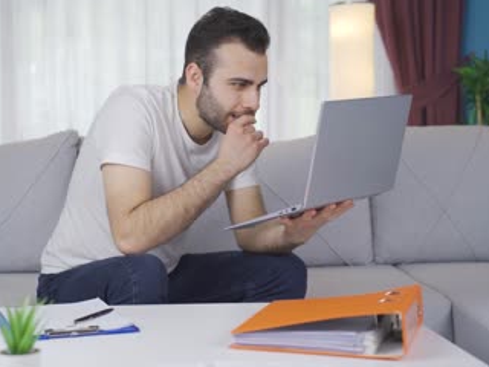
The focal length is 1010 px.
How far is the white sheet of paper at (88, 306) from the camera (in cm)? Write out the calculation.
Endpoints: (40, 322), (131, 320)
Actual span ≈ 16.4 cm
Span in the image = √((131 − 40)² + (322 − 320)²) = 91 px
Distance = focal length × actual span / span in the image = 1010 × 16.4 / 91 = 182.0 cm
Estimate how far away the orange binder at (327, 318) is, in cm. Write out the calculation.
Endpoints: (230, 345), (422, 320)
Actual span ≈ 31.1 cm
Span in the image = √((422 − 230)² + (345 − 320)²) = 194 px
Distance = focal length × actual span / span in the image = 1010 × 31.1 / 194 = 161.9 cm
